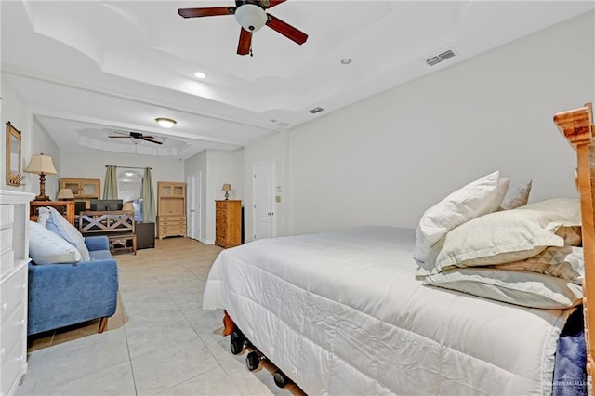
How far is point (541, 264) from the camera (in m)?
0.813
